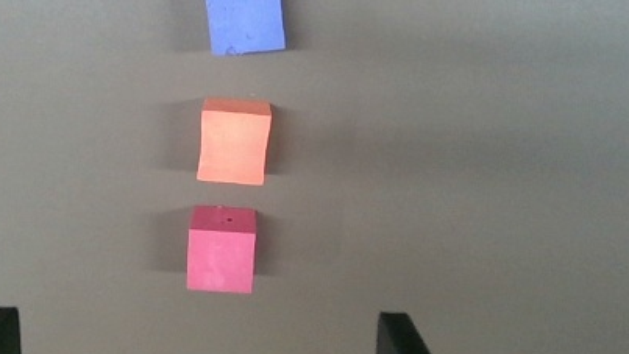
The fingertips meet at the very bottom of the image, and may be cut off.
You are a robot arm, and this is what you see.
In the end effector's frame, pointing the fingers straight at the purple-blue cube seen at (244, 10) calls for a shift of 15 mm right and 122 mm up.
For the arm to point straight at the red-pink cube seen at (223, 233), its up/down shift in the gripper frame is 73 mm down.
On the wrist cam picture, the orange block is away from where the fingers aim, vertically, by 27 mm up.
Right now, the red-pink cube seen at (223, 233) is 379 mm from the gripper tips.
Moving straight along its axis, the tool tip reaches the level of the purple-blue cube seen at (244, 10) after 348 mm.
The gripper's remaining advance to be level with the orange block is 359 mm.
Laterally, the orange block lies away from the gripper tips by 7 mm right.
